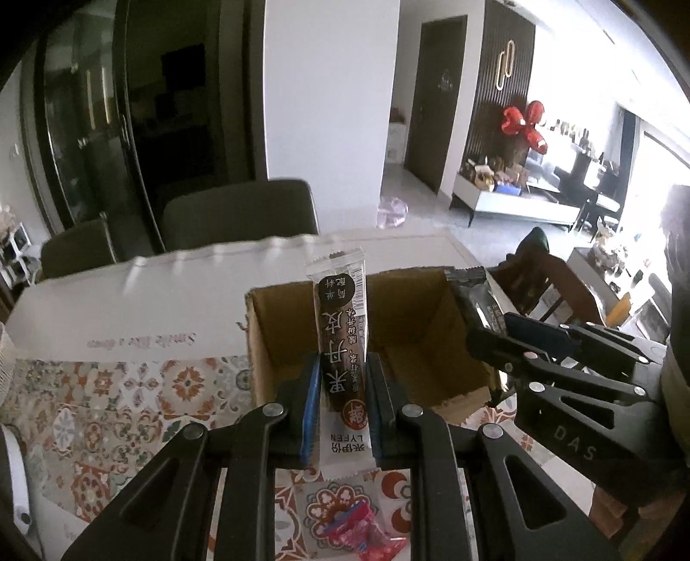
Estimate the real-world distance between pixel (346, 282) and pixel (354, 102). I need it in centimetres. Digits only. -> 122.3
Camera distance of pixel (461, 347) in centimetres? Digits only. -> 29.2
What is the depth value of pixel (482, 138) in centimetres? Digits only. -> 189.1
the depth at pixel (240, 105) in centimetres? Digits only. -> 96.5
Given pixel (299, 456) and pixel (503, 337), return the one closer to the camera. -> pixel (299, 456)
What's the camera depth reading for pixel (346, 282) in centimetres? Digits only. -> 11.6
